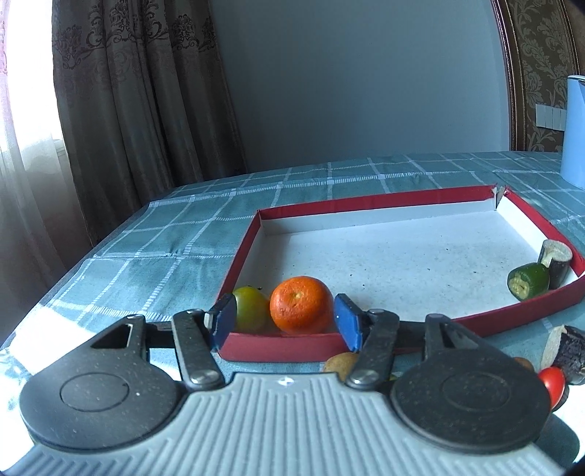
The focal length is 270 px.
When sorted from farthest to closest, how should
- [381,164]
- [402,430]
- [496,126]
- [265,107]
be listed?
[265,107] → [496,126] → [381,164] → [402,430]

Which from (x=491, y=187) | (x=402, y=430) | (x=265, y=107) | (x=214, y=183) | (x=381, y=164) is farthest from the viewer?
(x=265, y=107)

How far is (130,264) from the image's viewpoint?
32.4 cm

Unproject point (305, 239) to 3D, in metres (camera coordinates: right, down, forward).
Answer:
(0.022, 0.007, 0.302)

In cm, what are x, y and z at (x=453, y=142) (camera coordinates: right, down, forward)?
(68.7, -37.1, 92.3)

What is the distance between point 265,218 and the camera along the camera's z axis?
1.045 feet

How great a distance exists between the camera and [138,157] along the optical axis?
0.739 metres

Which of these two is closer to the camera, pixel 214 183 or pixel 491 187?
pixel 491 187

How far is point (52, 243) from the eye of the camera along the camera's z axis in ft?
1.775

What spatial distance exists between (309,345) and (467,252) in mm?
190

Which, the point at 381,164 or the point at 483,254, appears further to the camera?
the point at 381,164

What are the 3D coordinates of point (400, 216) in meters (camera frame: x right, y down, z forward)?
(0.133, -0.019, 0.298)

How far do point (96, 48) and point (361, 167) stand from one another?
86.5 centimetres

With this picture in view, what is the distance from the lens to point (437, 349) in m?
0.068

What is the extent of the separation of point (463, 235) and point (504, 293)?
0.096m

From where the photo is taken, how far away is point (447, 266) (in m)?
0.216

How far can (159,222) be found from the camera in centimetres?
45.7

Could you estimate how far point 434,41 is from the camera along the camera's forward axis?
2.456 feet

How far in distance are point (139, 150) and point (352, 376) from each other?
875 millimetres

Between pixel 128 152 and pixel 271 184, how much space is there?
554 mm

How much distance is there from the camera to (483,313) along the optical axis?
12.5 cm

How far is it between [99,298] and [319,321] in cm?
26.2

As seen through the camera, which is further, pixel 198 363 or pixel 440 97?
pixel 440 97
